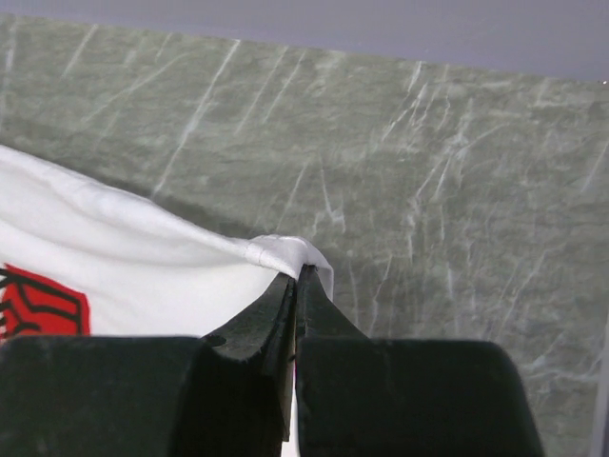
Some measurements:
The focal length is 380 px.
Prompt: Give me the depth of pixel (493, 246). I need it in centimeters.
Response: 28.1

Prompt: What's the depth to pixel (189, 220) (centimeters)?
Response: 32.0

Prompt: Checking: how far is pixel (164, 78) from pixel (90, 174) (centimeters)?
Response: 11.1

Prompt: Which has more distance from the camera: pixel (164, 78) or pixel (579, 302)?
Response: pixel (164, 78)

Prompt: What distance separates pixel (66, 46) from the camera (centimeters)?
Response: 36.4

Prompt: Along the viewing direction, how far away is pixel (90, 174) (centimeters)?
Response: 34.0

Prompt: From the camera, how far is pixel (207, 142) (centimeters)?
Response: 32.7

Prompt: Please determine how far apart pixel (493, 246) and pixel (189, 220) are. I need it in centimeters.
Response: 24.5

